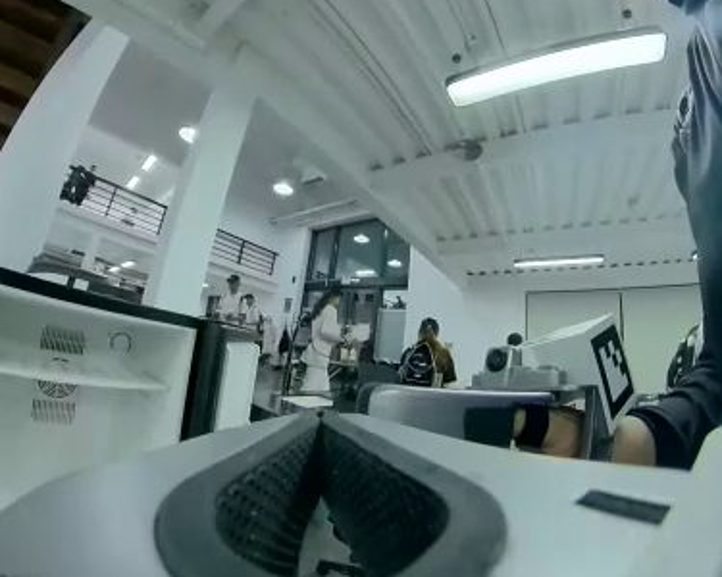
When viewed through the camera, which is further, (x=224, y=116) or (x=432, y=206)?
(x=432, y=206)

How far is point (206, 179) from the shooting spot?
1291mm

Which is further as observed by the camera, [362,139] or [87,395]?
[362,139]

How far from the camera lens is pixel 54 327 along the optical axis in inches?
14.89

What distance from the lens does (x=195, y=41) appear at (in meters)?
1.155

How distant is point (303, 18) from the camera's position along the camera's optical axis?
1300 millimetres

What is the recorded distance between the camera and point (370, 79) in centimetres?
176.8

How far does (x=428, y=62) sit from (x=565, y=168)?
182.5 cm

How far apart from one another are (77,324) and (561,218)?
14.084 ft

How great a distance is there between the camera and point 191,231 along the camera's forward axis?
122.2 centimetres

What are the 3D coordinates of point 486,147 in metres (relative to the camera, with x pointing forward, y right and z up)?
(2.236, 1.073, 1.159)

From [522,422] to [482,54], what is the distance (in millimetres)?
2115

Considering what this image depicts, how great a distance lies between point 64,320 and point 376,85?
7.208 ft

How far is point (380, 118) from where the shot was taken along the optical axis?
7.032 ft

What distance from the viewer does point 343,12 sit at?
1267mm

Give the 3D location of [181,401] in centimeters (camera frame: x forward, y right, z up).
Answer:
(44.2, -31.5, -21.0)

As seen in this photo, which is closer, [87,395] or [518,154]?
[87,395]
